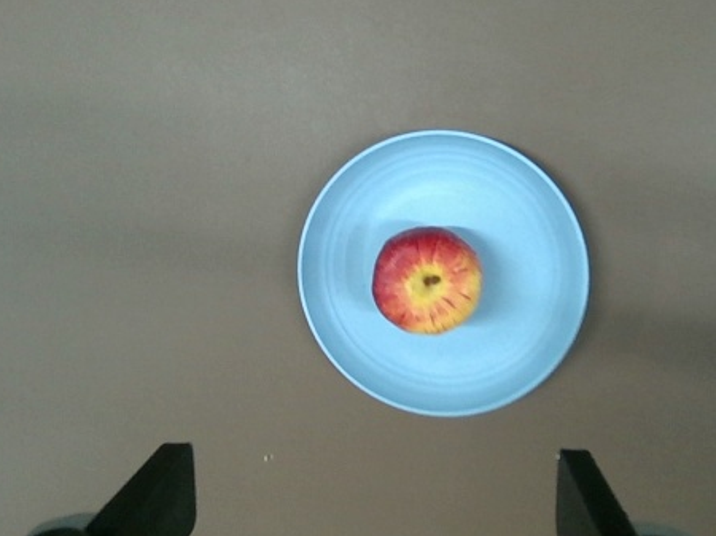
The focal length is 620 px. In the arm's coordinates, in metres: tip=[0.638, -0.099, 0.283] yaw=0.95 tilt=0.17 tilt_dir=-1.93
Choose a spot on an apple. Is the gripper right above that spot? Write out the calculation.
Apple: at (427, 280)
Going straight down, the gripper lands at: (456, 305)
Error right in the picture ≈ -0.018 m
Error up in the picture ≈ 0.015 m
Picture right, in the arm's axes = (cos(yaw), sin(yaw)) = (cos(0.95), sin(0.95)) = (0.582, 0.813)
Picture up, in the arm's axes = (-sin(yaw), cos(yaw)) = (-0.813, 0.582)
Move = error right · picture right + error up · picture up = -0.018 · (0.582, 0.813) + 0.015 · (-0.813, 0.582) = (-0.023, -0.006) m
Target = tip + move = (0.638, -0.099) + (-0.023, -0.006) = (0.615, -0.105) m
Length of the move = √((-0.023)² + (-0.006)²) = 0.024 m
Lined up (within 0.02 m)? 0.024 ≥ 0.02, so no
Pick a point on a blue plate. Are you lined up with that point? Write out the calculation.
Blue plate: at (462, 182)
Going straight down, the gripper lands at: (456, 305)
Error right in the picture ≈ -0.001 m
Error up in the picture ≈ 0.075 m
Picture right, in the arm's axes = (cos(yaw), sin(yaw)) = (cos(0.95), sin(0.95)) = (0.582, 0.813)
Picture up, in the arm's axes = (-sin(yaw), cos(yaw)) = (-0.813, 0.582)
Move = error right · picture right + error up · picture up = -0.001 · (0.582, 0.813) + 0.075 · (-0.813, 0.582) = (-0.062, 0.043) m
Target = tip + move = (0.638, -0.099) + (-0.062, 0.043) = (0.576, -0.056) m
Length of the move = √((-0.062)² + 0.043²) = 0.075 m
Lined up (within 0.02 m)? 0.075 ≥ 0.02, so no
